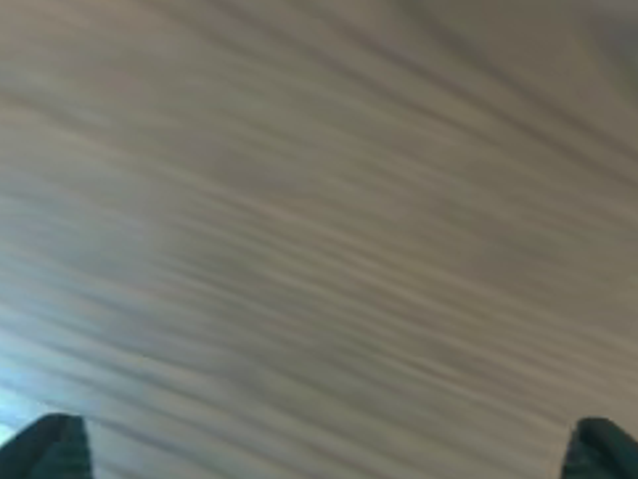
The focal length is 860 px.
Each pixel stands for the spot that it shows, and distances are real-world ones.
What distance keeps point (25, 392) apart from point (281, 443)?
9.9 cm

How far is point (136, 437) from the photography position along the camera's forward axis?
33.6 centimetres

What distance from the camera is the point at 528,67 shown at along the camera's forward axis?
1.150ft

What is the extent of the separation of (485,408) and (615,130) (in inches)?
5.02

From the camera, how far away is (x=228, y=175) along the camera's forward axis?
334 mm

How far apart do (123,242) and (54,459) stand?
0.246 meters

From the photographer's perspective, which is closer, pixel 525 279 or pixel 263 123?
pixel 263 123

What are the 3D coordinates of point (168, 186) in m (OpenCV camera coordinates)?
(-0.058, -0.021, 0.330)

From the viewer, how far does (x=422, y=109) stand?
34.4 cm

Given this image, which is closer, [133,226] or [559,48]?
[133,226]

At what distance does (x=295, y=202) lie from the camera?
0.339 metres

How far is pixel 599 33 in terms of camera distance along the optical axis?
1.164 ft

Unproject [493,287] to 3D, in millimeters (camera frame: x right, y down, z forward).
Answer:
(71, 19, 355)

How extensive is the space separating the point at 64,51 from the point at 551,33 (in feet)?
0.643

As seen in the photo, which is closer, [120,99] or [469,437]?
[120,99]

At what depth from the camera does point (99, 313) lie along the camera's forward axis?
12.99 inches

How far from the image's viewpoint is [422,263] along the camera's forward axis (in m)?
0.349

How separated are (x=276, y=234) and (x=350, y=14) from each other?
3.62 inches

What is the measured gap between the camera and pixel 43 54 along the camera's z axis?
1.045 ft

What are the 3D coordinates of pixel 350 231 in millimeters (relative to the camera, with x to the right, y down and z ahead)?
(13, -4, 343)
